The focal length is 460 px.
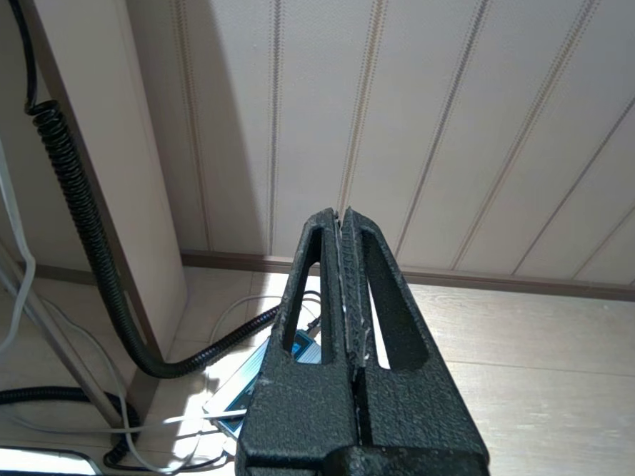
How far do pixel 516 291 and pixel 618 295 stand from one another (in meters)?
0.191

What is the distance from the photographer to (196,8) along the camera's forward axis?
55.4 centimetres

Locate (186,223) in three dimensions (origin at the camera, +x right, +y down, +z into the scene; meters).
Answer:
(-0.251, -0.028, 0.865)

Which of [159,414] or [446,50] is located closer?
[446,50]

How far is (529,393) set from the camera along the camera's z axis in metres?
0.780

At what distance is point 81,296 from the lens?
862 millimetres

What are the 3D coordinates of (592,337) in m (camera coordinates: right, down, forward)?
(0.498, 0.182, 0.855)

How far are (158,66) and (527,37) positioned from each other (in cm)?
46.4

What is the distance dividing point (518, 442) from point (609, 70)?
547mm

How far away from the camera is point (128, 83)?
520 mm

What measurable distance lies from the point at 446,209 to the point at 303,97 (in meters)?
0.307

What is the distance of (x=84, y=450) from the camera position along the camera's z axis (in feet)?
2.279

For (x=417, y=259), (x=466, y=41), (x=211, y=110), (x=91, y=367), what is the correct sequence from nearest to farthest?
(x=466, y=41), (x=211, y=110), (x=91, y=367), (x=417, y=259)

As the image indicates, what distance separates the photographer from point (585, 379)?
2.638 ft

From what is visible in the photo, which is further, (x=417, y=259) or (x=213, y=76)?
(x=417, y=259)

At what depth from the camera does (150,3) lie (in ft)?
1.805

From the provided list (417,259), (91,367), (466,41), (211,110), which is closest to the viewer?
(466,41)

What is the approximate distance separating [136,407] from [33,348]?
229mm

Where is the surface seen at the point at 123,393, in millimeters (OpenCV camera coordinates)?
(-317, 252, 732)

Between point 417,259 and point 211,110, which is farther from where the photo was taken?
point 417,259

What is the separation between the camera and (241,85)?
0.633 meters

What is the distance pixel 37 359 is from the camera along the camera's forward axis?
0.769 meters

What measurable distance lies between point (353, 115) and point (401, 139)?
80 millimetres
